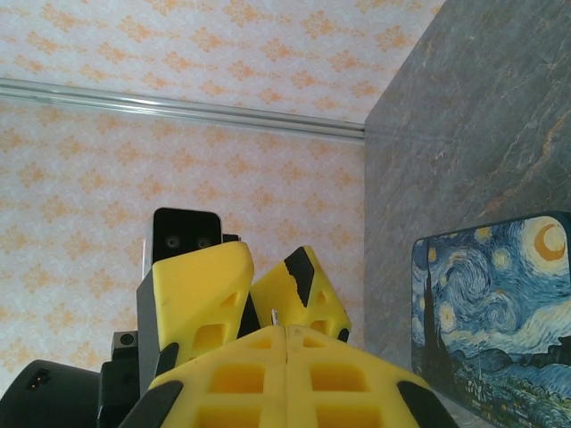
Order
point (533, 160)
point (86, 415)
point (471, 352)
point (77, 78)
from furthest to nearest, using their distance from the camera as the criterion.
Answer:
point (77, 78)
point (533, 160)
point (471, 352)
point (86, 415)

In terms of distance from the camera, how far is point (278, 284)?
0.155 meters

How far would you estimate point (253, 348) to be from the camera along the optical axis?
0.077 m

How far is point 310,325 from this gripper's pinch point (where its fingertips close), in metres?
0.048

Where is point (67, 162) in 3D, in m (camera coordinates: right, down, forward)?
(-0.482, -0.105, 0.752)

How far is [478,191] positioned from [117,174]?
2.299 feet

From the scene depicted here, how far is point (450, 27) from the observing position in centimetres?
45.7

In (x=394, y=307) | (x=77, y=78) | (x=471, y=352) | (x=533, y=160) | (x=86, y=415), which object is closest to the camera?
(x=86, y=415)

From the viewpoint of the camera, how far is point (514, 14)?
1.114 ft

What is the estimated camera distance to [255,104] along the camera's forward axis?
0.795 metres

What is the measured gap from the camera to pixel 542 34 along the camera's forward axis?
0.303 metres

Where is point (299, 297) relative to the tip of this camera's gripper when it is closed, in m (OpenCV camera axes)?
(0.004, -0.001, 0.046)

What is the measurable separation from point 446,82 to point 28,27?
0.699 meters

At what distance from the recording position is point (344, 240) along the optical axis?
2.589 ft

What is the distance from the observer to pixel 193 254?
0.123 metres

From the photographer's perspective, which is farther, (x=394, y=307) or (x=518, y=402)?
(x=394, y=307)

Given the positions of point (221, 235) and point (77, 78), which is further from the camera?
point (77, 78)

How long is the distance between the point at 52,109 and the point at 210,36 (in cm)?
43.8

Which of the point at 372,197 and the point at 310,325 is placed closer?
the point at 310,325

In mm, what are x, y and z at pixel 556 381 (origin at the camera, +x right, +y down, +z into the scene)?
(137, 87, 178)

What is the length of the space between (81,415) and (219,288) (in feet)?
0.474

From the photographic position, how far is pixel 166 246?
199mm

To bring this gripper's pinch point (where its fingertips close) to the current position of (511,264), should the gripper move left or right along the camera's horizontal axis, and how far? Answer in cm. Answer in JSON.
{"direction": "right", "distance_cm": 13.8}

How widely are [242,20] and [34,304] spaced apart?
2.163ft

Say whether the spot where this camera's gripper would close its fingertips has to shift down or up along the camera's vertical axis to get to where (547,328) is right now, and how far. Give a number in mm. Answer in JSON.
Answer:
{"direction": "down", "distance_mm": 28}

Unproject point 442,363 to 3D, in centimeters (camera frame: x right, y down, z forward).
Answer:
(12.3, 12.2, 27.7)

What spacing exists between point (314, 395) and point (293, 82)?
712 mm
